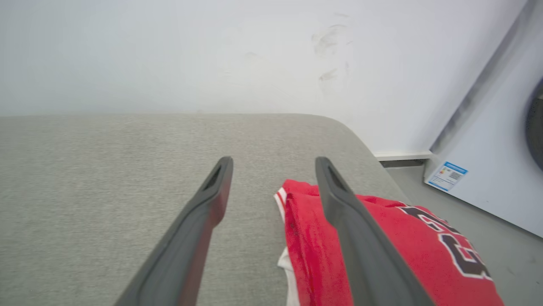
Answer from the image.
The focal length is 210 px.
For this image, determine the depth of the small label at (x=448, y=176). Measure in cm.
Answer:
Estimated at 72.5 centimetres.
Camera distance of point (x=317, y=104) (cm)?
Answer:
Close to 62.3 centimetres.
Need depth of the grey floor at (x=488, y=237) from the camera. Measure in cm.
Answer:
Roughly 61.6 centimetres from the viewpoint.
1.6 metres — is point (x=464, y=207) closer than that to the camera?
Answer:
yep
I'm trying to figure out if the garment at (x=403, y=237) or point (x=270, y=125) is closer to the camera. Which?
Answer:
The garment at (x=403, y=237) is the nearer one.
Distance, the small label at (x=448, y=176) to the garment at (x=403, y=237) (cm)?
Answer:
Looks like 74.3 centimetres.
